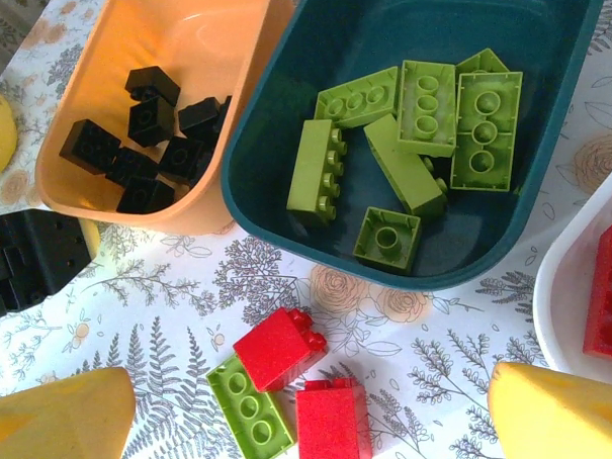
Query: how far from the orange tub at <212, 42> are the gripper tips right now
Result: 35.3 cm
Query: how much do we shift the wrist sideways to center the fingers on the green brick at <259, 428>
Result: Left by 2.8 cm
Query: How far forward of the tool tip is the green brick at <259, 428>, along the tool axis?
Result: 9.4 cm
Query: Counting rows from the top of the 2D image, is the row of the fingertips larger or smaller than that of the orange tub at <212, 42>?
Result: Larger
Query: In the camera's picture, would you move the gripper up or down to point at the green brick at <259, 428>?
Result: Down
